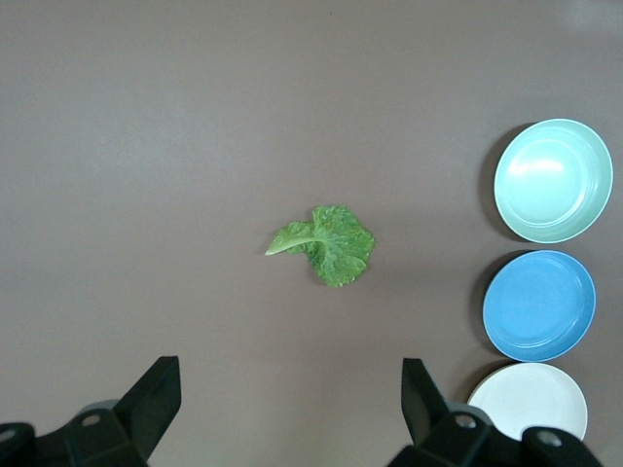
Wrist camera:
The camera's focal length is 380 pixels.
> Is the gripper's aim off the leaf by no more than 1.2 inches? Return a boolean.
False
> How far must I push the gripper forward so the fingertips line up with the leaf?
17.4 inches.
